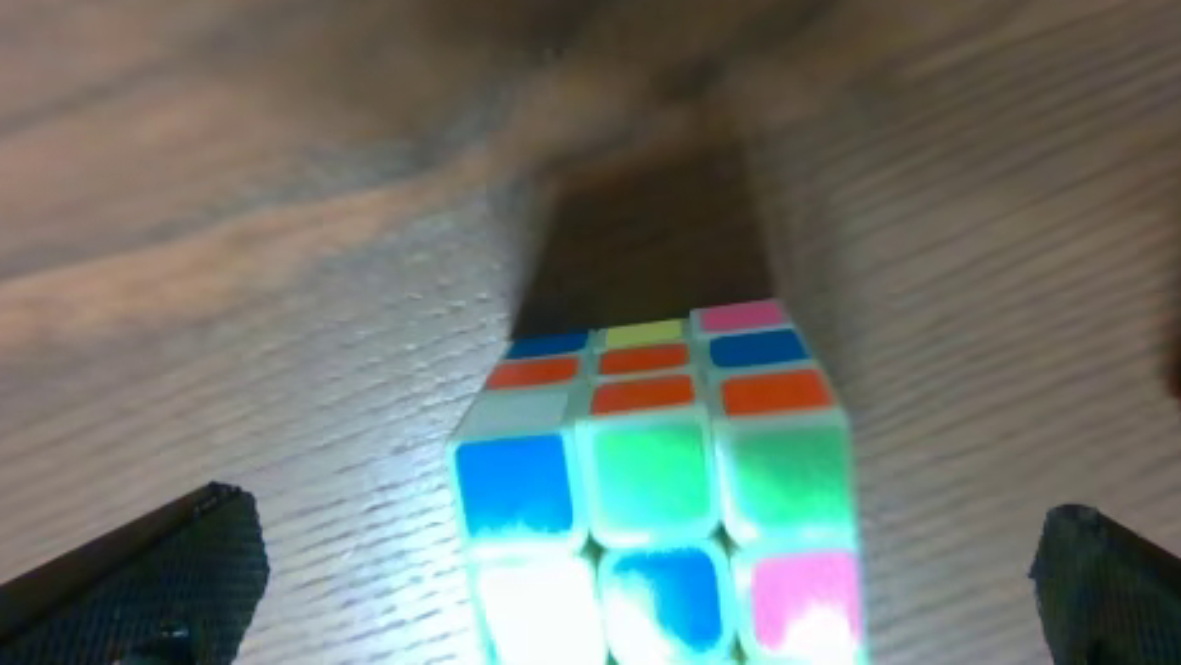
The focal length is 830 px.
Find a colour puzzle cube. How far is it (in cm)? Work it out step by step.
Location: (652, 449)
Opposite edges: (464, 538), (852, 506)
Size in the image = √((852 − 464)² + (538 − 506)²) = 389 px
True size ≈ 5.5 cm
Depth = focal length × true size / size in the image = 830 × 5.5 / 389 = 11.7 cm
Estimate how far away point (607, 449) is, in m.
0.12
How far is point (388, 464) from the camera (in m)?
0.17
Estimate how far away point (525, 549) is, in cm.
11.6
